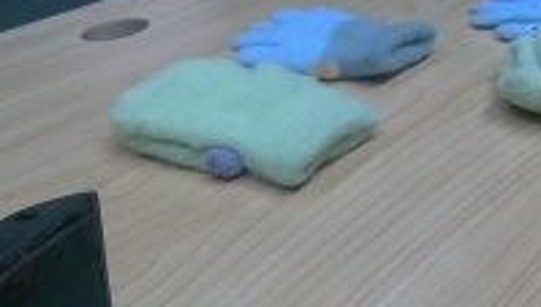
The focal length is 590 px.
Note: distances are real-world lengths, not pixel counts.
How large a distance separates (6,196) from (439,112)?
0.198 m

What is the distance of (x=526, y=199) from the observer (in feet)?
0.688

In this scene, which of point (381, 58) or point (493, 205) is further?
point (381, 58)

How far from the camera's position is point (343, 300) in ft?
0.593

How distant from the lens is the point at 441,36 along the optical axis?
14.27 inches

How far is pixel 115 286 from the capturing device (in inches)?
8.02

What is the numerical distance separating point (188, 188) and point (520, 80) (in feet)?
0.499

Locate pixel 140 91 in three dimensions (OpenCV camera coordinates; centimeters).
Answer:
(-6.0, -2.9, 28.8)

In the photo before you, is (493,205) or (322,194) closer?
(493,205)

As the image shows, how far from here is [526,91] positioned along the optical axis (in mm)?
252

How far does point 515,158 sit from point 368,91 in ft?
0.316

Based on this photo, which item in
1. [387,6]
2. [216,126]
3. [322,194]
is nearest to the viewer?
[322,194]

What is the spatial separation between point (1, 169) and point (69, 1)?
151.4 centimetres

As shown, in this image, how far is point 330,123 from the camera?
0.248 metres

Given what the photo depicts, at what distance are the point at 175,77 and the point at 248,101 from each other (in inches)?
1.69

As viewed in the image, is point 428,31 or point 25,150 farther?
point 428,31

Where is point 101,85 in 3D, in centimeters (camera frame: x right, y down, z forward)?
(-9.9, -4.0, 36.9)

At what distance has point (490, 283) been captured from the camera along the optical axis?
17.6cm

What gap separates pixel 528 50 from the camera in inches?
10.63

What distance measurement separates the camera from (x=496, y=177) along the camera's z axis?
0.225m

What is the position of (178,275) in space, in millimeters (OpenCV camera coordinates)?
(-31, 42, 203)

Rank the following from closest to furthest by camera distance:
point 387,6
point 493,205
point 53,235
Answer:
1. point 53,235
2. point 493,205
3. point 387,6

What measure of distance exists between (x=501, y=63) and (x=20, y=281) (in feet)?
0.969
